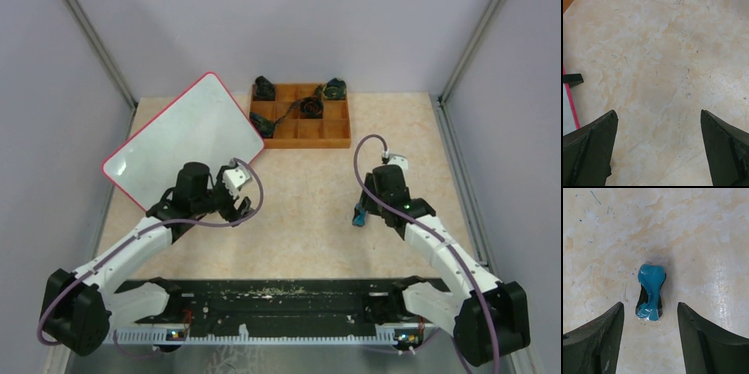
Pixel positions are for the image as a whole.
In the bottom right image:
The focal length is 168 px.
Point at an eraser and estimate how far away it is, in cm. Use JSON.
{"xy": [651, 292], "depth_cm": 21.6}
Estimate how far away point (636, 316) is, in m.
0.249
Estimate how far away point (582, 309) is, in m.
0.259
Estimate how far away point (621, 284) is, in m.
0.246
